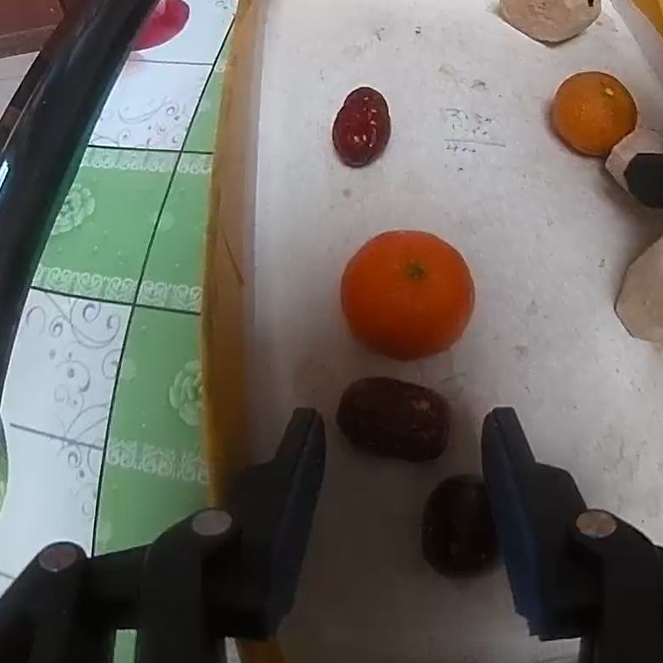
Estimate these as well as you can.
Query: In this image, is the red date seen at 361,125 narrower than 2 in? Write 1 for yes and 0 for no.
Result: 1
